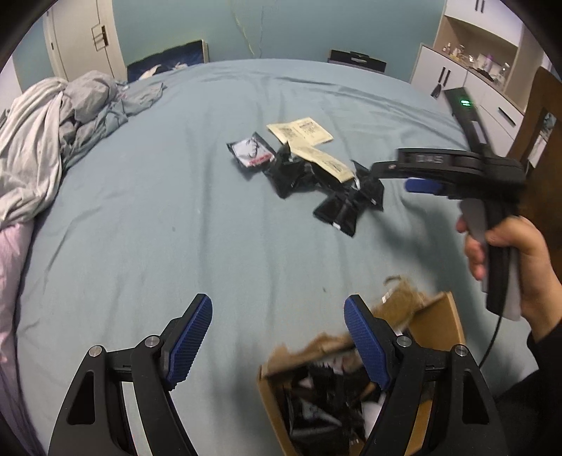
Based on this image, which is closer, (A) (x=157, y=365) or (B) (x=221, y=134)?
(A) (x=157, y=365)

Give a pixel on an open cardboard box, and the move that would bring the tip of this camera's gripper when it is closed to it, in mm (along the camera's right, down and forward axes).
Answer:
[436, 322], offset (152, 46, 27)

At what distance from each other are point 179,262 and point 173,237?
0.118 ft

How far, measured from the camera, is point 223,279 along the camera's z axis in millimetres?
223

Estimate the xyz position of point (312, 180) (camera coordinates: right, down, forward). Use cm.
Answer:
(4.4, -7.7, 27.7)

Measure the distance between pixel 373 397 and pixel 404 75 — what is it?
2.042 metres

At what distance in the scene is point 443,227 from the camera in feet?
0.894

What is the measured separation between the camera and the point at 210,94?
0.436 m

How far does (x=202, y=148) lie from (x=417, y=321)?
38.7cm

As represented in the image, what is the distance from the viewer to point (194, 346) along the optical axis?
8.5 centimetres

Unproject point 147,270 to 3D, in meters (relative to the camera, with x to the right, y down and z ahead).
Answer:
(-0.155, 0.037, 0.221)

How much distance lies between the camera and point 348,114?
402 millimetres

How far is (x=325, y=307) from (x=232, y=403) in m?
0.139

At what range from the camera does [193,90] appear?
45.8 cm

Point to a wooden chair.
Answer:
[540, 115]

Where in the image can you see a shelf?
(467, 67)

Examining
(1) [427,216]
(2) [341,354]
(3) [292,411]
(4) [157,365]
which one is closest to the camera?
(4) [157,365]

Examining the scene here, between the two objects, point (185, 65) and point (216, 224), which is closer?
point (216, 224)

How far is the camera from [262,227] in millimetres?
256

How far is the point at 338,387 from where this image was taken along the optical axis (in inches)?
5.42
